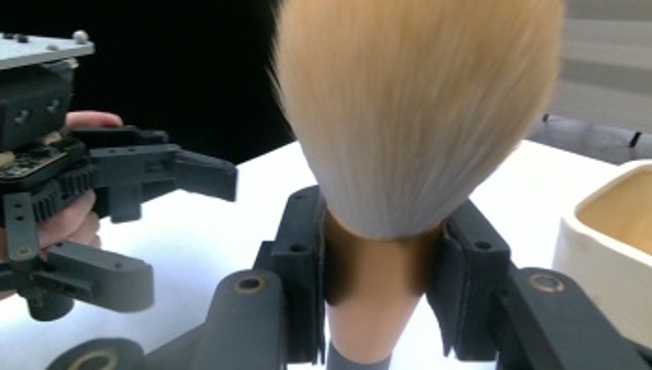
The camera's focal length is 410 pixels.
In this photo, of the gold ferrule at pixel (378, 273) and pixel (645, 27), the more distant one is pixel (645, 27).
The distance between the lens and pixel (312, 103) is 6.3cm.
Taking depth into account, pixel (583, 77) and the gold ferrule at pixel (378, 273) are 156.0cm apart.
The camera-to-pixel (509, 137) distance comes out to 6.3cm.
